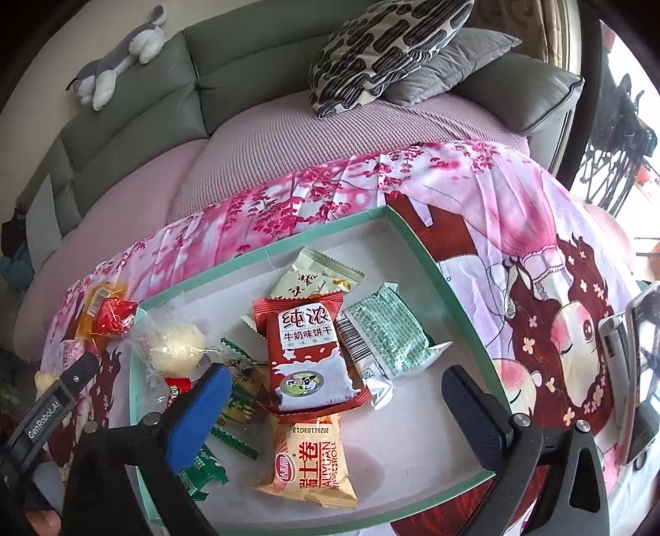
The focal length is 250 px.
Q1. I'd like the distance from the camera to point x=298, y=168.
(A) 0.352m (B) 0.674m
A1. (A)

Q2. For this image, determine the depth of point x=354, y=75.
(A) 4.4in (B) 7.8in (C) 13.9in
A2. (C)

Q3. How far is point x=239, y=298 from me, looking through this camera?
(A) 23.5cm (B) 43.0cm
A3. (A)

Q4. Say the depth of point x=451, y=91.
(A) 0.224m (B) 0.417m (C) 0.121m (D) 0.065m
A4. (B)

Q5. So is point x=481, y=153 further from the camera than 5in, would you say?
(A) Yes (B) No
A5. (A)

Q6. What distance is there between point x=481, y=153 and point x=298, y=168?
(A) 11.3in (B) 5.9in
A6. (A)

